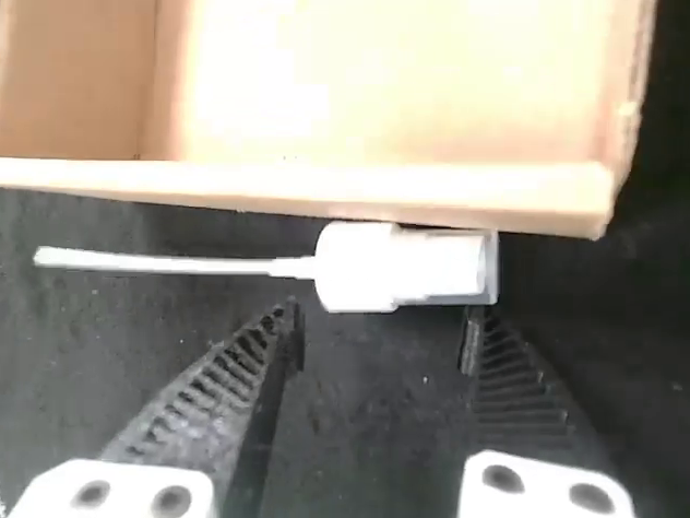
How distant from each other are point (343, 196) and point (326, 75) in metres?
0.073

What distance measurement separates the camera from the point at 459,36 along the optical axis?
0.129 m

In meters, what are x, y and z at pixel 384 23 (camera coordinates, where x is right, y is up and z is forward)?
(0.011, 0.066, 0.139)

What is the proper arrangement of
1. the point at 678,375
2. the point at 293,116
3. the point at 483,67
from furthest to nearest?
the point at 293,116 → the point at 483,67 → the point at 678,375

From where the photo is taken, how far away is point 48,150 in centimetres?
15.2

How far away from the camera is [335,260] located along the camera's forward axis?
0.124 metres

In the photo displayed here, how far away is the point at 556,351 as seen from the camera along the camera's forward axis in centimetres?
11.2

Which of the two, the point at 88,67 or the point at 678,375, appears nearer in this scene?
the point at 678,375

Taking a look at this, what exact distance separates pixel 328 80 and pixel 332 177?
6.9 centimetres

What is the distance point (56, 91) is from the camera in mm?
154

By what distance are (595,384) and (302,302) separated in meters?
0.076

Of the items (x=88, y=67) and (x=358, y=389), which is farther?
(x=88, y=67)

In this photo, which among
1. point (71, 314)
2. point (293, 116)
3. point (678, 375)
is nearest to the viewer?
point (678, 375)

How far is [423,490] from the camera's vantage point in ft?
0.403

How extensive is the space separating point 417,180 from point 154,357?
124 millimetres

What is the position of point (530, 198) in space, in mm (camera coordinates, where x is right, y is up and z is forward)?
(27, 9, 73)

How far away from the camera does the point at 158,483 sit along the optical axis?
0.076 meters

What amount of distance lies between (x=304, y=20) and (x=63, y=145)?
85 millimetres

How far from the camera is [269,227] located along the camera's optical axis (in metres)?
0.151

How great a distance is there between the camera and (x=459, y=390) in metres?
0.122

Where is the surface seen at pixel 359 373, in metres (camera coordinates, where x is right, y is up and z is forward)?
(0.004, -0.031, 0.133)

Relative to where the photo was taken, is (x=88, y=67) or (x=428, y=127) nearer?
(x=428, y=127)
